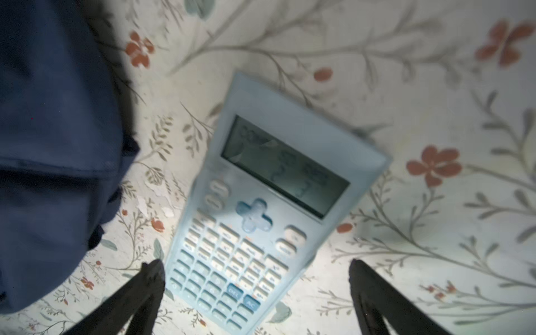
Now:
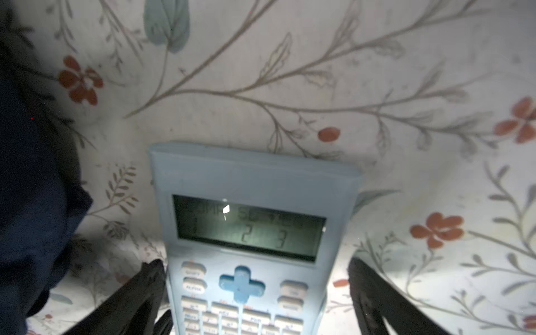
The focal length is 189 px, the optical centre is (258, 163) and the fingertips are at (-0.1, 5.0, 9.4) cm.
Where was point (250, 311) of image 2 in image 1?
[248, 242]
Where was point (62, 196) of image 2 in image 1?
[120, 135]
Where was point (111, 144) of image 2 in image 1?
[156, 98]
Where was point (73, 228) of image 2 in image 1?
[123, 170]
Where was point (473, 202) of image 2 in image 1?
[466, 132]
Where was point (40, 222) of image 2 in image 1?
[103, 150]
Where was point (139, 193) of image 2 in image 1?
[174, 141]
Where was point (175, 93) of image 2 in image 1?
[204, 52]
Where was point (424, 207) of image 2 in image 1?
[417, 141]
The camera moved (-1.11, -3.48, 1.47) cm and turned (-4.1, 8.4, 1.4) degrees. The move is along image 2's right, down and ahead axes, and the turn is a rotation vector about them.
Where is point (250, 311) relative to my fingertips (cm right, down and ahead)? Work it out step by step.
Same point in image 1: (248, 242)
Lens distortion: small
Without the rotation = (248, 242) rotated by (4.1, -8.4, -1.4) degrees = (222, 228)
Parallax in y = 228 - 311 = -83 px
Pixels from centre = 228 - 163 = 65 px
Depth = (focal length × move down - pixels from centre × move ahead) / parallax = (189 × (-3.48) - 65 × 1.47) / (-83) = (-657.72 - 95.55) / (-83) = -753.27 / (-83) = 9.1 cm
Right of the camera ≈ -0.4 cm
Down from the camera ≈ 6.7 cm
From the fingertips = (right, down, depth) - fingertips = (-0.4, 6.7, 9.1) - (-0.1, 5.0, 9.4) = (-0.3, 1.7, -0.3) cm
Between the fingers? maybe
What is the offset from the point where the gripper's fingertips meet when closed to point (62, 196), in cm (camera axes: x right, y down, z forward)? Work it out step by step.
Same point in image 1: (120, 135)
Lens distortion: small
Without the rotation = (120, 135) rotated by (4.1, -8.4, -1.4) degrees = (69, 121)
Parallax in y = 121 - 196 = -75 px
Pixels from centre = 121 - 163 = -42 px
Depth = (focal length × move down - pixels from centre × move ahead) / parallax = (189 × (-3.48) - (-42) × 1.47) / (-75) = (-657.72 - (-61.74)) / (-75) = -595.98 / (-75) = 7.9 cm
Right of the camera = (x - centre x) × depth / focal length = (62 - 258) × 7.9 / 189 = -8.2 cm
Down from the camera = (y - centre y) × depth / focal length = (196 - 163) × 7.9 / 189 = 1.4 cm
From the fingertips = (right, down, depth) - fingertips = (-8.2, 1.4, 7.9) - (-0.1, 5.0, 9.4) = (-8.1, -3.6, -1.5) cm
Between the fingers? no
